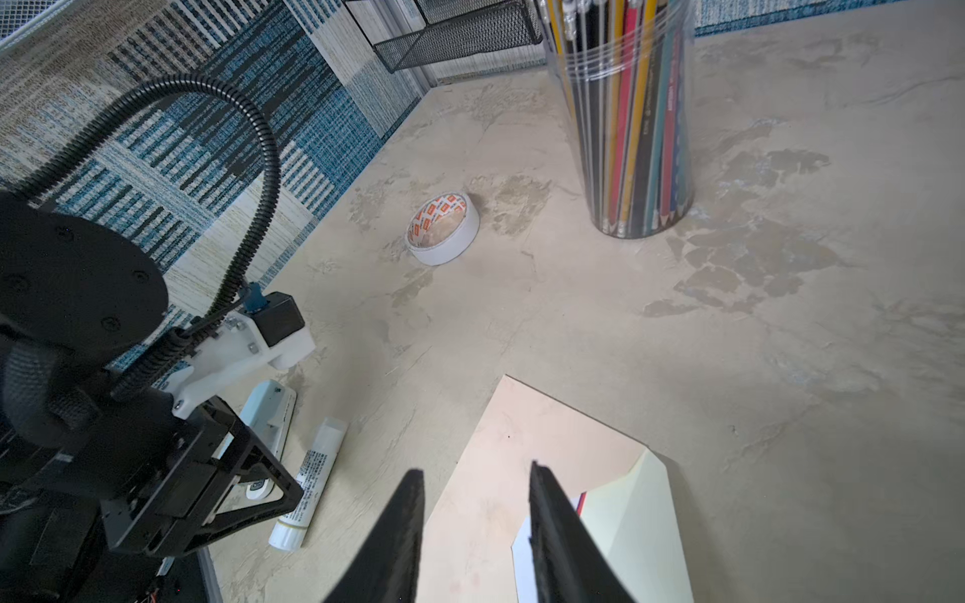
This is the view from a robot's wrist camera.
Input: If someone said the camera shows the white tape roll on the gripper's left, would you agree or disagree?
Output: agree
Input: If I tell the robot to shift its gripper rightward in the camera frame, will that help it reach the white tape roll?
Output: no
